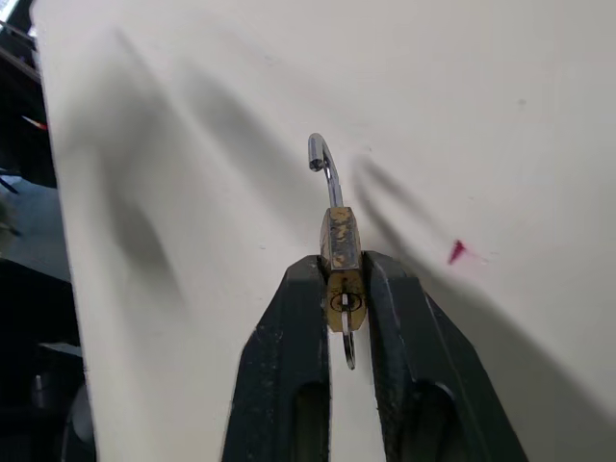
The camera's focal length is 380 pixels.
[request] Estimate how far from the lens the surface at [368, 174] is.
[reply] From where the picture was taken, the surface at [368, 174] is about 13.2 cm away.
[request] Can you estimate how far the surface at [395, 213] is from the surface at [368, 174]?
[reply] The estimated distance from the surface at [395, 213] to the surface at [368, 174] is 1.8 cm.
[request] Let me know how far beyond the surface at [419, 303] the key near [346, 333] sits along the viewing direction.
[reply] The extra depth of the key near [346, 333] over the surface at [419, 303] is 2.3 cm.
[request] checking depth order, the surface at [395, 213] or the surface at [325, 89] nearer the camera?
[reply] Of the two, the surface at [395, 213] and the surface at [325, 89], the one nearest the camera is the surface at [395, 213].
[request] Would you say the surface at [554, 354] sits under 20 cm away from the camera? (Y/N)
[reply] Y.
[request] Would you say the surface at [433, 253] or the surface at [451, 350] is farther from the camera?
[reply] Out of the surface at [433, 253] and the surface at [451, 350], the one further from the camera is the surface at [433, 253].
